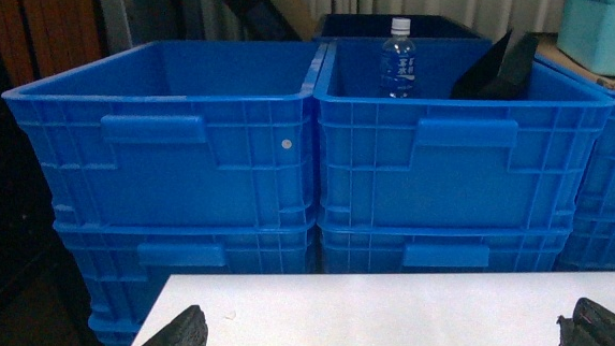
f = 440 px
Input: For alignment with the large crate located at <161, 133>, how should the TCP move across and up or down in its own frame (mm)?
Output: Left 198 mm; down 75 mm.
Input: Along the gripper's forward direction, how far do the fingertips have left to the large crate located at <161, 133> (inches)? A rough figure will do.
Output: About 14 in.
